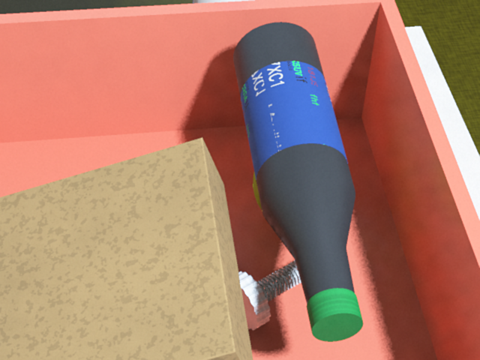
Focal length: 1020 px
**Question:** depth from camera for the spot at pixel 36,8
Use m.
**Answer:** 1.064

**Question:** The spot at pixel 345,266 is how far from the camera in m?
**Answer:** 0.599

**Question:** Find the difference in distance from the camera, the spot at pixel 265,43 versus the spot at pixel 142,299. Use m.
**Answer:** 0.147

**Question:** please estimate depth for the bottle at 301,168
Use m.
**Answer:** 0.623

**Question:** Say which is more distant from the camera: the spot at pixel 113,16 or the spot at pixel 358,324.
**Answer:** spot at pixel 113,16

**Question:** I want to know how far the spot at pixel 118,160 is from the camera. Use m.
**Answer:** 0.796

